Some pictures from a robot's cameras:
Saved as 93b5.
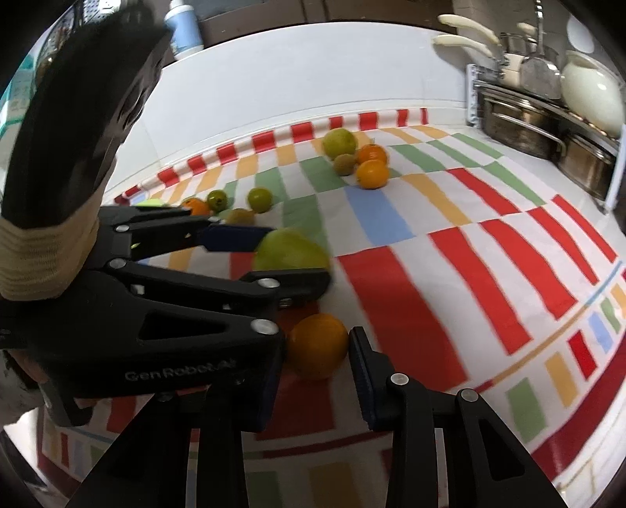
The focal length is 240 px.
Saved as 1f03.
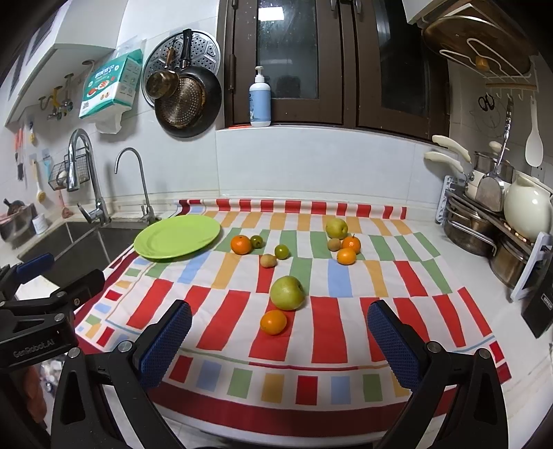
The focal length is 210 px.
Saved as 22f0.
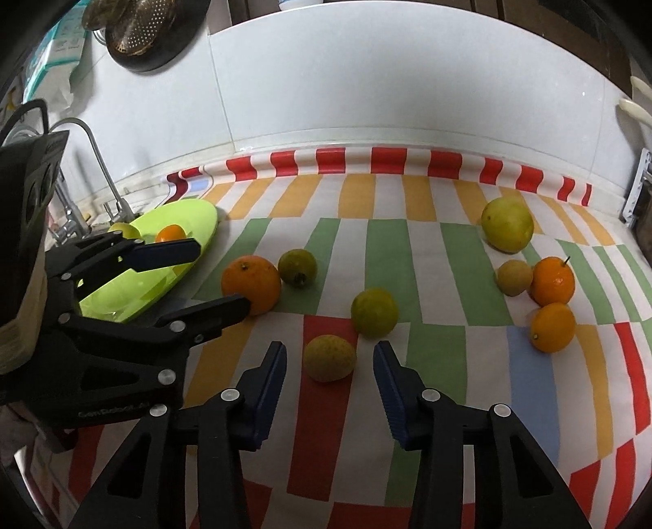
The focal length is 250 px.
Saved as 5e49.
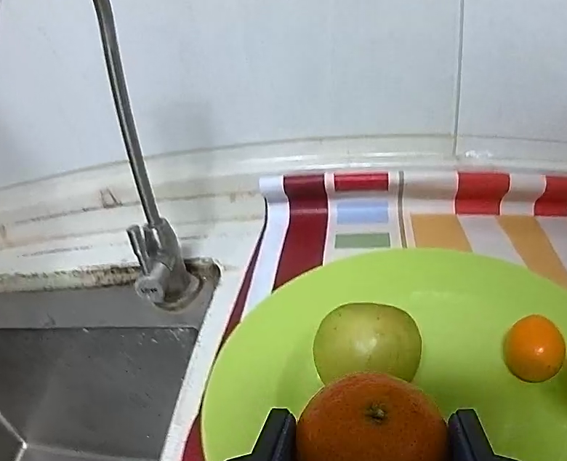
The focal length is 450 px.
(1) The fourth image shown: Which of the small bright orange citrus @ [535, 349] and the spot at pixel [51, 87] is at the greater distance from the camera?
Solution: The spot at pixel [51, 87]
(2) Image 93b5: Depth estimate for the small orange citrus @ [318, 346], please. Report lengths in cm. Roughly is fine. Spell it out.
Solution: Eleven centimetres
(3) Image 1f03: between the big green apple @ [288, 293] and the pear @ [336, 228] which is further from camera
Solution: The pear
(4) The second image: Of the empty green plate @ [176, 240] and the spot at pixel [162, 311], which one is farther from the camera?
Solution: The empty green plate @ [176, 240]
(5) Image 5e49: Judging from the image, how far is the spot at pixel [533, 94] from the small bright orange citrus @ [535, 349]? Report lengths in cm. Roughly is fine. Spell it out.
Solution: Twenty-two centimetres
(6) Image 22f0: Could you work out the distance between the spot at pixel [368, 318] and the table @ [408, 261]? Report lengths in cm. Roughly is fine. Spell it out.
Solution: Seven centimetres
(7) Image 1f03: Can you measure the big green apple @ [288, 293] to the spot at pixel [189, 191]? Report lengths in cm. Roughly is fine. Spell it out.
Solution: Fifty-three centimetres
